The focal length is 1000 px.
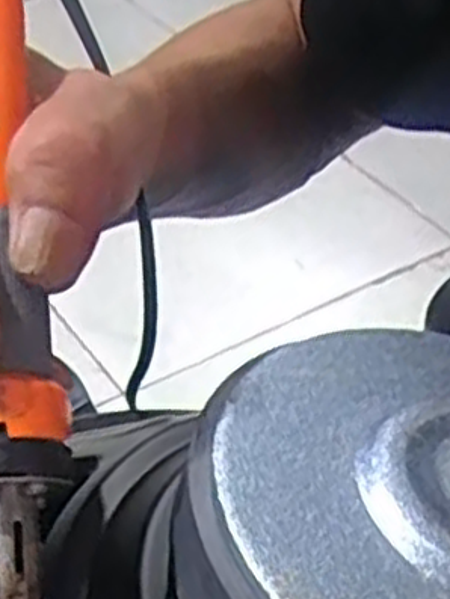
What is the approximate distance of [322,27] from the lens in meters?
0.423

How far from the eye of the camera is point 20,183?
201 mm

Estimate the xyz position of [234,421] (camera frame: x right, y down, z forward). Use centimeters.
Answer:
(0.2, 2.7, 21.8)

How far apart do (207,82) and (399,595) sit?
0.245m

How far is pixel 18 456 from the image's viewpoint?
18.6 cm

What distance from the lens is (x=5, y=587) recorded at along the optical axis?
183 millimetres

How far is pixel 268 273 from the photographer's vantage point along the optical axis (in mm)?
973

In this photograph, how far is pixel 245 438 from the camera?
0.214 metres

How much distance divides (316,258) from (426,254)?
0.117 meters

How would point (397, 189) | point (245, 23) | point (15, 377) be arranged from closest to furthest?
point (15, 377) → point (245, 23) → point (397, 189)

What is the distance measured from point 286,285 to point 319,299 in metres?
0.038

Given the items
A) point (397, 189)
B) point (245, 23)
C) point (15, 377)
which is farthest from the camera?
point (397, 189)

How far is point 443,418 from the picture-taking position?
229 millimetres

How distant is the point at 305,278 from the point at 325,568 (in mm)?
804

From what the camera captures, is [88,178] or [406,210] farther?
[406,210]

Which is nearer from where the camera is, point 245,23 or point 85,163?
point 85,163

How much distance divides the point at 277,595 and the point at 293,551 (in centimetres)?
1.1

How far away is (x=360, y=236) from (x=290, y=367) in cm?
79.0

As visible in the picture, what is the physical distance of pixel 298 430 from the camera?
0.221 metres

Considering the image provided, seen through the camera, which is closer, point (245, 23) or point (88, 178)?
point (88, 178)

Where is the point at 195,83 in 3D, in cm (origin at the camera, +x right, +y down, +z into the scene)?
(-1.1, -7.8, 38.1)

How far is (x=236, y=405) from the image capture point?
22.3cm

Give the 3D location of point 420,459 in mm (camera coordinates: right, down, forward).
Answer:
(42, 34, 214)
